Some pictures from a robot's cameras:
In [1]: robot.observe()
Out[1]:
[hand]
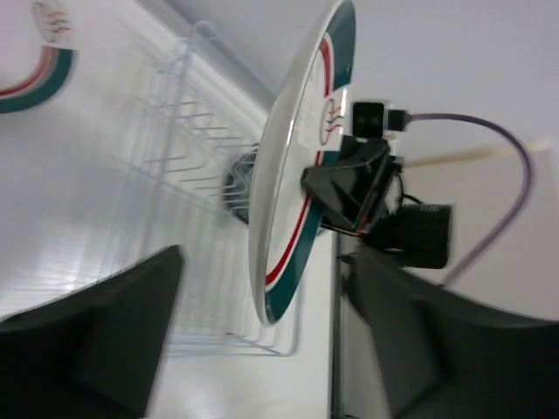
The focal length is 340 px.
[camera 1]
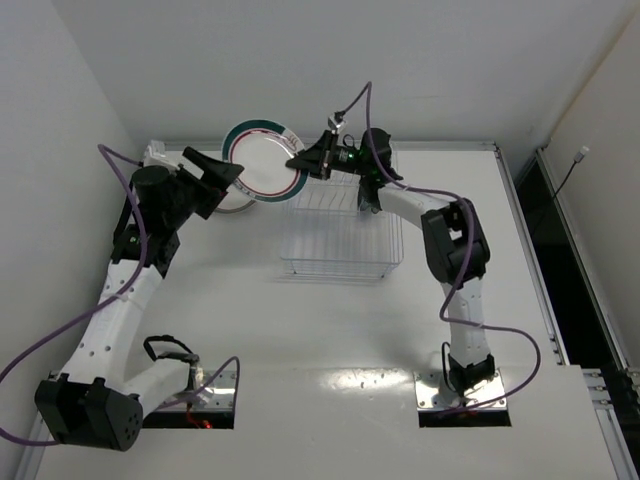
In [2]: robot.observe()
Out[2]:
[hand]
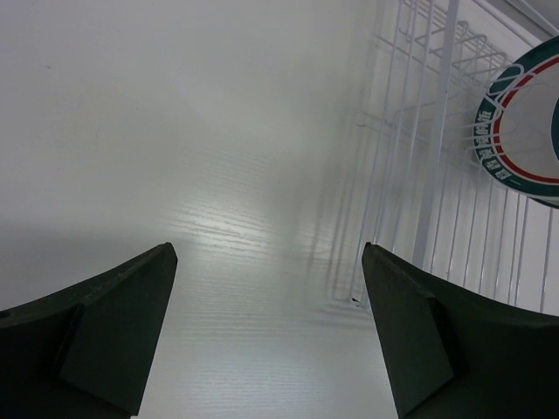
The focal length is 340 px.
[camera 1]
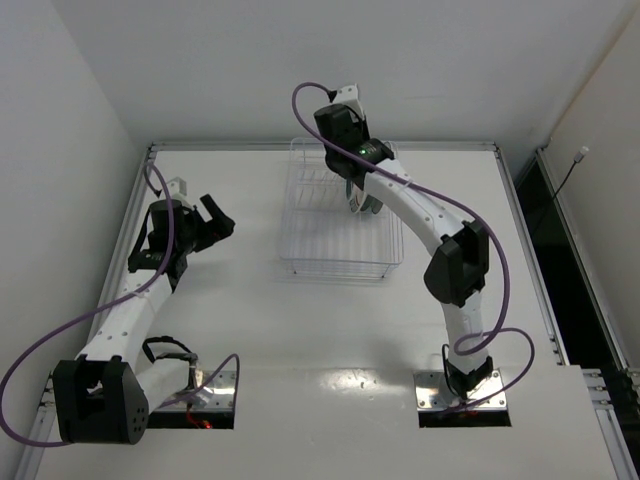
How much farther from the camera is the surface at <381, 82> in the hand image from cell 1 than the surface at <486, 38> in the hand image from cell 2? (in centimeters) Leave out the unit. 26.3
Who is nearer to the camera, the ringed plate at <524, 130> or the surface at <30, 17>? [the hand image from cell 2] surface at <30, 17>
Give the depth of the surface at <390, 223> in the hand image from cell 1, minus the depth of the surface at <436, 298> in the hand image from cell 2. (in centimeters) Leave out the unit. 29.7
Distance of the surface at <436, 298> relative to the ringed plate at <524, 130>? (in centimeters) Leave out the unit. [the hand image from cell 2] 42.5
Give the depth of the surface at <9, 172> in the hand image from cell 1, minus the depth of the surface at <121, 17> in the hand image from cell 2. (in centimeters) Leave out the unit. 6.3
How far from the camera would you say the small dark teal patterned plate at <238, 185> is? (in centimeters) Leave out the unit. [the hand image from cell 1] 61.0
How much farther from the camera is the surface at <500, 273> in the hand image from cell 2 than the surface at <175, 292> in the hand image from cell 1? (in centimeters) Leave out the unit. 33.1
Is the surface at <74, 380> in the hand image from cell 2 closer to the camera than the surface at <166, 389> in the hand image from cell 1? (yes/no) yes
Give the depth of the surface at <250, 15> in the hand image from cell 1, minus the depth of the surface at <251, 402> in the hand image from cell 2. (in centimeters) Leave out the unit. 27.9
